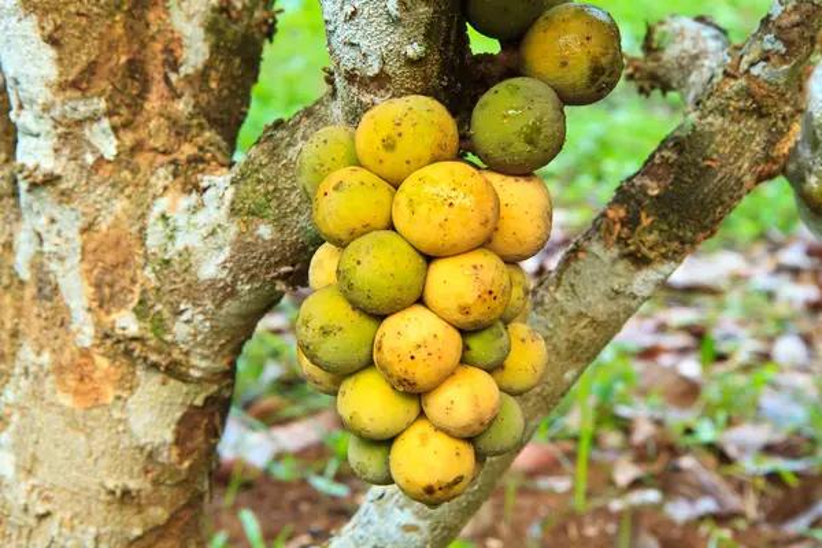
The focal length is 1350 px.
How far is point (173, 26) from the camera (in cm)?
70.6
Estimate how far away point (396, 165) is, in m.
0.530
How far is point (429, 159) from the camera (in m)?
0.531
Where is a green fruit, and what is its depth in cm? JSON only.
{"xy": [518, 126], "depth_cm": 53.7}
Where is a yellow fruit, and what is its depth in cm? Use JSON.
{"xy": [445, 208], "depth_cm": 51.0}
